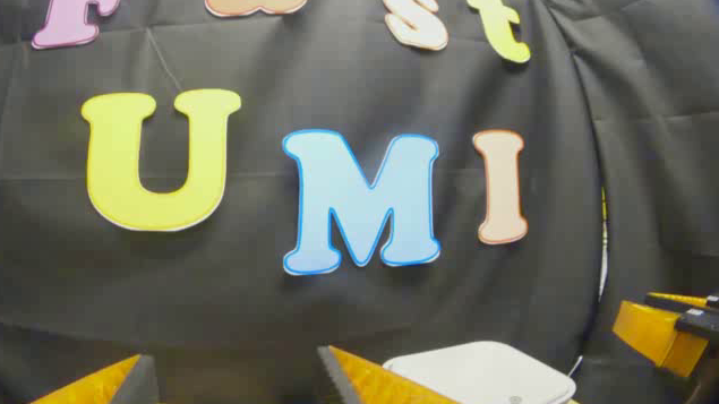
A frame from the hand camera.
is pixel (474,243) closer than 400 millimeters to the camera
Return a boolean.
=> false
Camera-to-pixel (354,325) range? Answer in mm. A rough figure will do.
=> 810 millimeters
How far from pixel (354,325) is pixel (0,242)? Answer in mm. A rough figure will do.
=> 864 millimeters
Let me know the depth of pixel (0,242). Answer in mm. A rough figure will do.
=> 498 millimeters
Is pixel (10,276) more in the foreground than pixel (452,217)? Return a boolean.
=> true
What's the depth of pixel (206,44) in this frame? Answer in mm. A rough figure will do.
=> 695 millimeters
